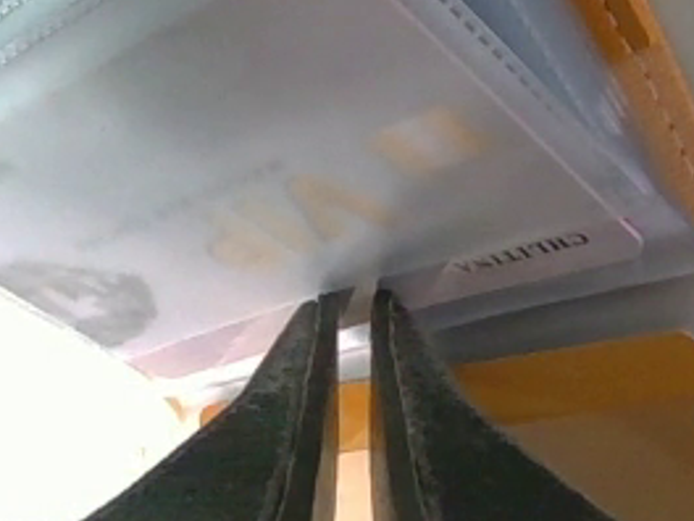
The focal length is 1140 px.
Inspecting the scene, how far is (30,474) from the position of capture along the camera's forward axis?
0.753ft

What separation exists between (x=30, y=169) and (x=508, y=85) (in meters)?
0.060

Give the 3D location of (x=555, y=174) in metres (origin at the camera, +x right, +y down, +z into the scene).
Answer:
(0.022, -0.009, 0.119)

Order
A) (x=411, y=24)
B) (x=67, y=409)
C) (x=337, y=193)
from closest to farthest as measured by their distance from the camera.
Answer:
(x=411, y=24)
(x=337, y=193)
(x=67, y=409)

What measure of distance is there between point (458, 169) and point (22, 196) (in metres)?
0.057

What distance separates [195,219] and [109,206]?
11 mm

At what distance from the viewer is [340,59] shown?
0.112 m

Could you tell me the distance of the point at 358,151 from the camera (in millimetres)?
123

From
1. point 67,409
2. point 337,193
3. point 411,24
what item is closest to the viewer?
point 411,24

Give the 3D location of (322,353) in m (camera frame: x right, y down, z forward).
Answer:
(-0.003, 0.010, 0.123)

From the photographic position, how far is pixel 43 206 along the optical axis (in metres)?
0.143

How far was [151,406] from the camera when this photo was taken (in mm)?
196

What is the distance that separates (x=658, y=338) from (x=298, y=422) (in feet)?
0.157

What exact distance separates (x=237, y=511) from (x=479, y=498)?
18 millimetres

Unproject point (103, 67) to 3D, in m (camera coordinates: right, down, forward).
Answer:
(-0.026, -0.020, 0.119)

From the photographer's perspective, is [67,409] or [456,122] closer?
[456,122]

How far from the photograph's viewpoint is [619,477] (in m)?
0.125

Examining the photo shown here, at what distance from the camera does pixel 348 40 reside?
110 millimetres

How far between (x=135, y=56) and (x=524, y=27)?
0.040m

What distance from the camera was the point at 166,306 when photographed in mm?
157

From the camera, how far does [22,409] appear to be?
218mm

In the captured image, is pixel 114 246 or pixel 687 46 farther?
pixel 114 246
